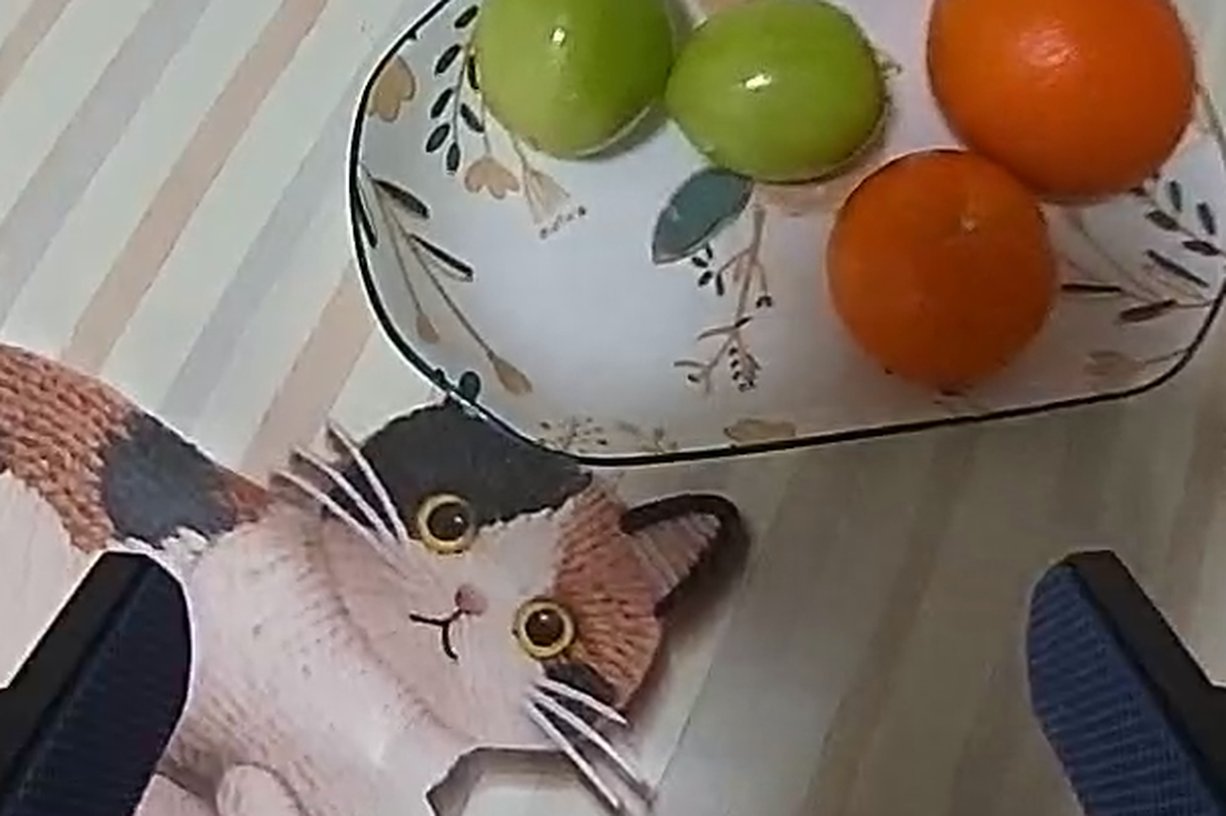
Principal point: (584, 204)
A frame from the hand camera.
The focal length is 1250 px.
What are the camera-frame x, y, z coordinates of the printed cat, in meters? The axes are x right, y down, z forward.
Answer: (-0.044, 0.100, 0.328)
